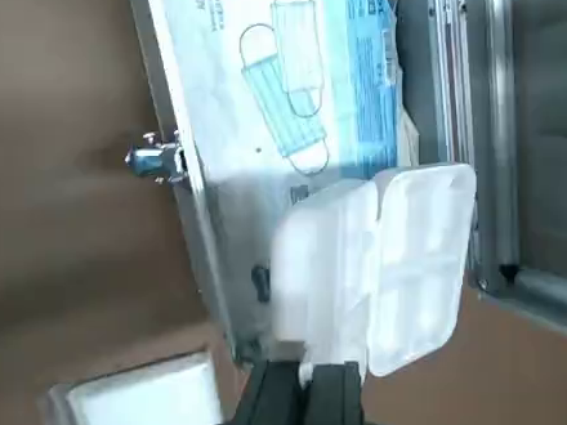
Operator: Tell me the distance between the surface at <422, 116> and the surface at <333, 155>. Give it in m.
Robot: Best guess: 0.066 m.
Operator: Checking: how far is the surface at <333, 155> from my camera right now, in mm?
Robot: Its depth is about 304 mm.
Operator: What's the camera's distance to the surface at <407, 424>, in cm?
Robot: 48.4 cm, roughly.
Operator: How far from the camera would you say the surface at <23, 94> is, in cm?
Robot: Roughly 33.2 cm.
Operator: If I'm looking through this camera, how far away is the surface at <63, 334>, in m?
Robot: About 0.365 m from the camera.
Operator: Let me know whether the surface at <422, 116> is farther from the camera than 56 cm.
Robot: no
